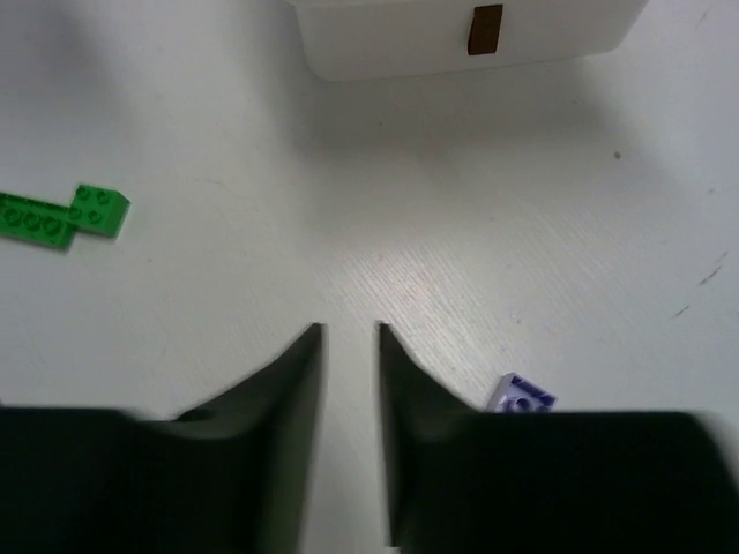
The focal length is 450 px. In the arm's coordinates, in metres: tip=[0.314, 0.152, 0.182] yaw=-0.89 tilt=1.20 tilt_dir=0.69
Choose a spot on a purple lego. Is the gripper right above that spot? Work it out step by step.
Purple lego: at (516, 395)
Where the gripper would land: (364, 383)
Error right in the picture ≈ 0.098 m
Error up in the picture ≈ -0.009 m
Picture right, in the arm's axes = (cos(yaw), sin(yaw)) = (cos(-0.89), sin(-0.89)) = (0.629, -0.777)
Picture up, in the arm's axes = (-sin(yaw), cos(yaw)) = (0.777, 0.629)
Move = error right · picture right + error up · picture up = 0.098 · (0.629, -0.777) + (-0.009) · (0.777, 0.629) = (0.055, -0.082) m
Goal = tip + move = (0.314, 0.152) + (0.055, -0.082) = (0.369, 0.070) m
Length of the move = √(0.055² + (-0.082)²) = 0.099 m
Lined up (within 0.02 m)? 0.099 ≥ 0.02, so no
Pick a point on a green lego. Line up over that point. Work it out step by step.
Green lego: at (98, 208)
Where the gripper would land: (364, 383)
Error right in the picture ≈ -0.199 m
Error up in the picture ≈ 0.123 m
Picture right, in the arm's axes = (cos(yaw), sin(yaw)) = (cos(-0.89), sin(-0.89)) = (0.629, -0.777)
Picture up, in the arm's axes = (-sin(yaw), cos(yaw)) = (0.777, 0.629)
Move = error right · picture right + error up · picture up = -0.199 · (0.629, -0.777) + 0.123 · (0.777, 0.629) = (-0.030, 0.232) m
Goal = tip + move = (0.314, 0.152) + (-0.030, 0.232) = (0.284, 0.384) m
Length of the move = √((-0.030)² + 0.232²) = 0.234 m
Already lined up (within 0.02 m)? 0.234 ≥ 0.02, so no
